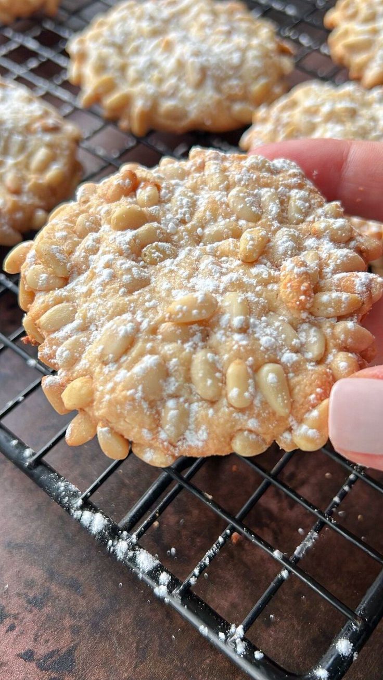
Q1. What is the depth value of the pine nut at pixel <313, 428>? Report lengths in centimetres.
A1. 18.2

